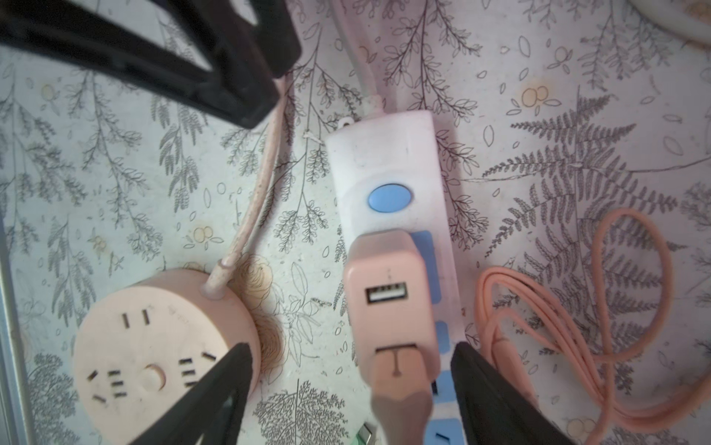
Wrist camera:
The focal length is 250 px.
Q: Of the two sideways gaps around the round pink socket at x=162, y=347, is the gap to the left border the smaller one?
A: yes
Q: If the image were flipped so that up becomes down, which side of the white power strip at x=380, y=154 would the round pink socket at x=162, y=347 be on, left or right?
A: left
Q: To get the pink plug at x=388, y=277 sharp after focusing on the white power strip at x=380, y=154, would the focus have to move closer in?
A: yes
